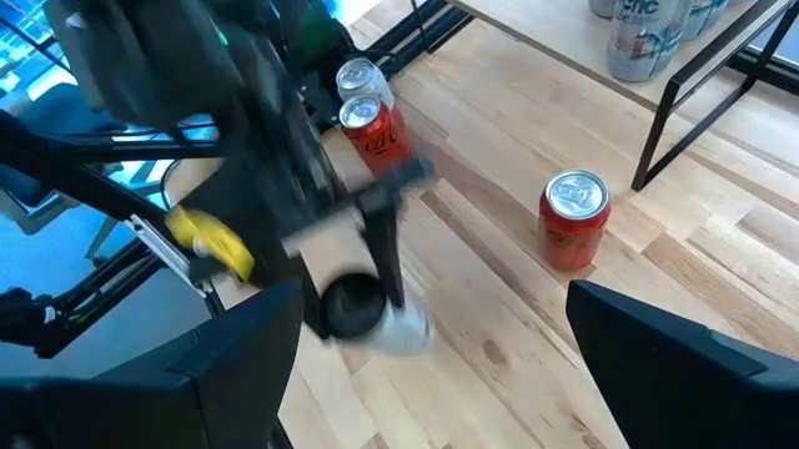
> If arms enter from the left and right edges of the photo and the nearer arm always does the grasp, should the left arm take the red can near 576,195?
no
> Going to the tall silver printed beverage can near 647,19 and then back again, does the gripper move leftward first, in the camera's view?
no
